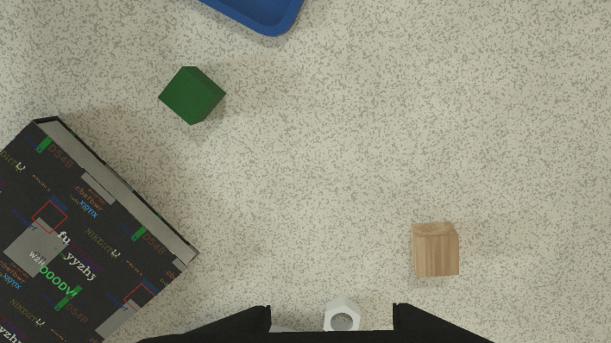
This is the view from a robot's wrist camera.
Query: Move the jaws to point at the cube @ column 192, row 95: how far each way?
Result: The move is 3.7 inches left and 2.5 inches up.
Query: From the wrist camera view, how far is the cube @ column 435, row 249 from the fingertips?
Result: It measures 7.1 inches.
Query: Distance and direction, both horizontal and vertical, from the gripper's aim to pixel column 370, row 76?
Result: Shift it 0.6 inches right and 3.0 inches up.
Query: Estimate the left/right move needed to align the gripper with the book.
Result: It's 7.3 inches left.
